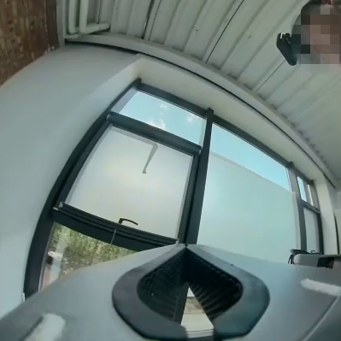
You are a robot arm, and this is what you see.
Of the two, the screen at <133, 180> and point <215, 144>, the farther is point <215, 144>.
Point <161, 229> sits 31.6 inches from the camera.
The distance from the screen at <133, 180> to point <161, 229> is 15.3 inches.
From where the picture was taken, point <113, 77> is about 33.1 inches away.
